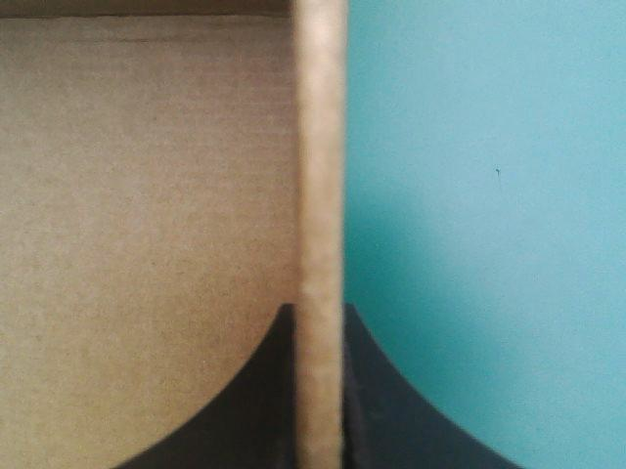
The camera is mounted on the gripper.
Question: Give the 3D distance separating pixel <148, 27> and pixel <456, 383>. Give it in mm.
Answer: Just about 225 millimetres.

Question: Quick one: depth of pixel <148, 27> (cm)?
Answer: 15.4 centimetres, roughly.

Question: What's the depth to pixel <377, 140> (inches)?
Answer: The depth is 11.7 inches.

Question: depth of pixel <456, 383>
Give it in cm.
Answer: Maybe 26.1 centimetres.

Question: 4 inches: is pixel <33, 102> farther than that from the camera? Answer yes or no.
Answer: yes

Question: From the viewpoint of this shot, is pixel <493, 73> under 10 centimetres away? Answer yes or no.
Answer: no

